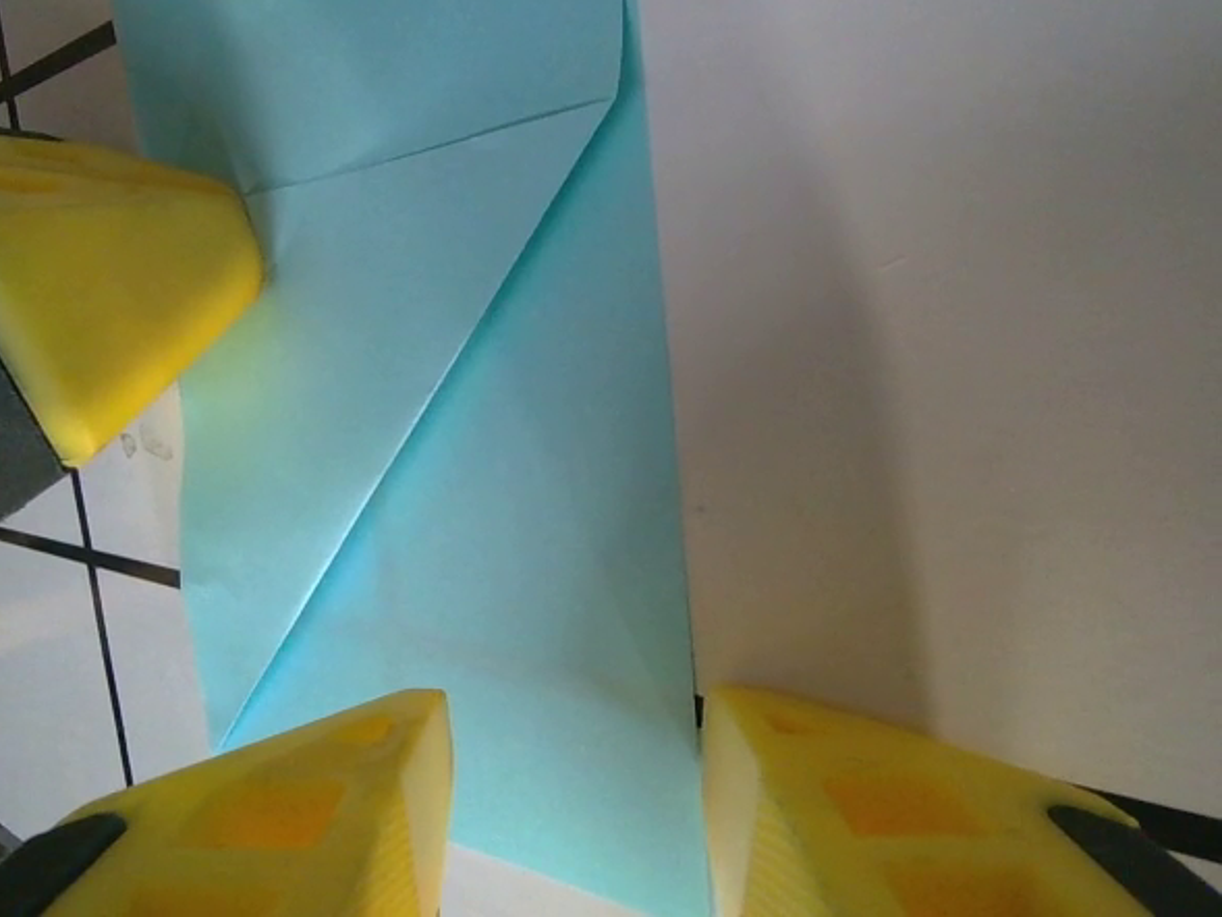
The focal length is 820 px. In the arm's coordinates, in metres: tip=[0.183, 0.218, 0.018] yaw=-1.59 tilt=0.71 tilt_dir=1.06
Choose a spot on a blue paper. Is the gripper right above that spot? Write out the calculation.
Blue paper: at (403, 88)
Where the gripper would land: (619, 699)
Gap right in the image ≈ -0.029 m
Gap up in the image ≈ 0.075 m
Image right, in the arm's axes = (cos(yaw), sin(yaw)) = (cos(-1.59), sin(-1.59)) = (-0.019, -1.000)
Image up, in the arm's axes = (-sin(yaw), cos(yaw)) = (1.000, -0.019)
Move = gap right · image right + gap up · image up = -0.029 · (-0.019, -1.000) + 0.075 · (1.000, -0.019) = (0.076, 0.028) m
Target = tip + move = (0.183, 0.218) + (0.076, 0.028) = (0.259, 0.246) m
Length of the move = √(0.076² + 0.028²) = 0.081 m
Lined up (within 0.02 m)? 0.081 ≥ 0.02, so no
